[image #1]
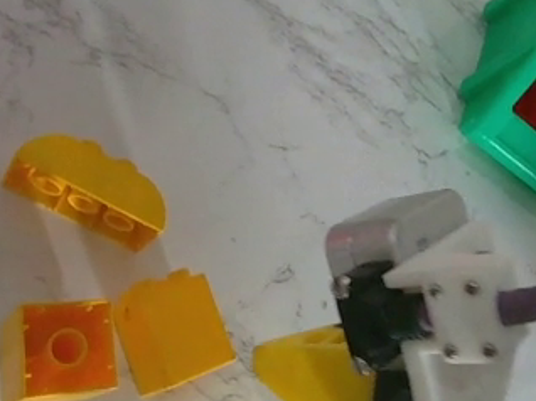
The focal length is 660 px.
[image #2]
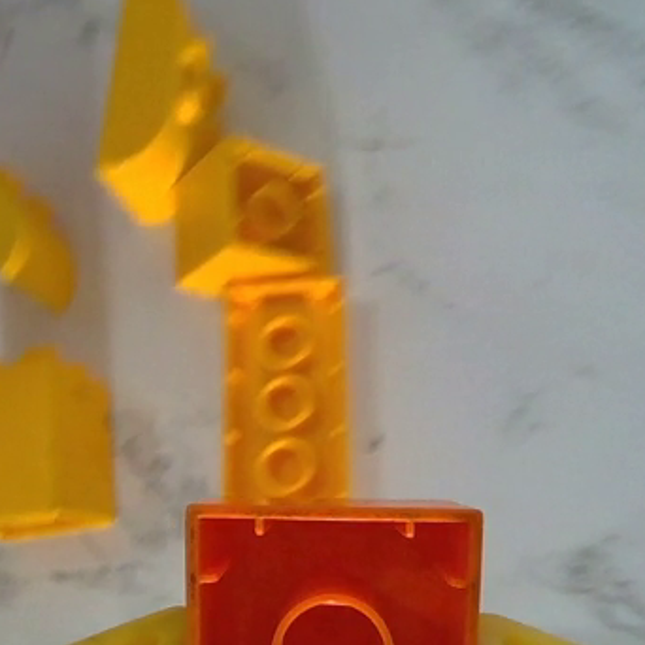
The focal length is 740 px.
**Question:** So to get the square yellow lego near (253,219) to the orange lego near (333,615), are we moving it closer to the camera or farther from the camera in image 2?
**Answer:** closer

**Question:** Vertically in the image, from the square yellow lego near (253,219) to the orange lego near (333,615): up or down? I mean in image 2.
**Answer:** down

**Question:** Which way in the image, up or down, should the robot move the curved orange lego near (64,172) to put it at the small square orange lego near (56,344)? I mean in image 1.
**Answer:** down

